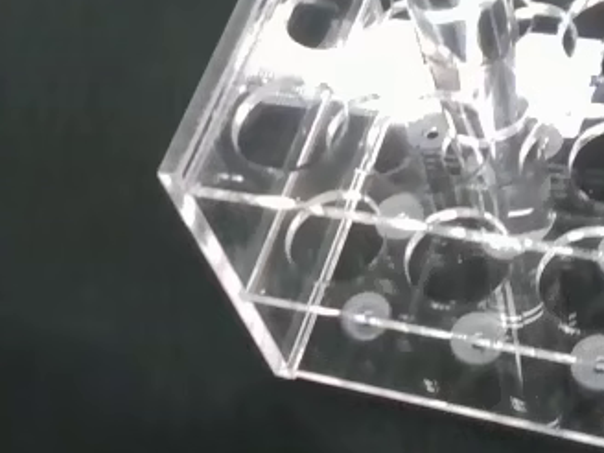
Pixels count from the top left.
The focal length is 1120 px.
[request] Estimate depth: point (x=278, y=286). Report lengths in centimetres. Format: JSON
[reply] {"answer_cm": 22.7}
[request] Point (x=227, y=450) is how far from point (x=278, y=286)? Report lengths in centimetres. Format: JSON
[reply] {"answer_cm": 3.7}
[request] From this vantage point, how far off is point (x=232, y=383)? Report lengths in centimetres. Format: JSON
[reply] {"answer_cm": 24.3}
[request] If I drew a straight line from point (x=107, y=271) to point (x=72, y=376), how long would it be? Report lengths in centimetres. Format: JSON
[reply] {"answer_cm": 2.8}
